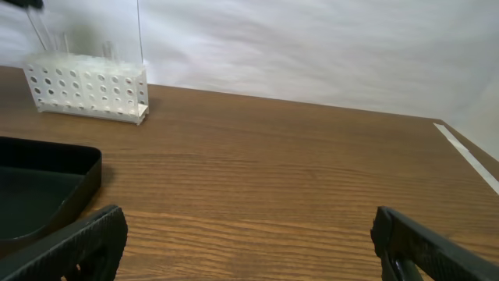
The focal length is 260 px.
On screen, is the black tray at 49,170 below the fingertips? no
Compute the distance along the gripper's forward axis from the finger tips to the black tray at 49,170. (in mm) 193 millimetres
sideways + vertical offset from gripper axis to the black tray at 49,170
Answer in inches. left 10.3 inches, then down 4.4 inches
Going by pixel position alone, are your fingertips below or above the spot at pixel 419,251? above
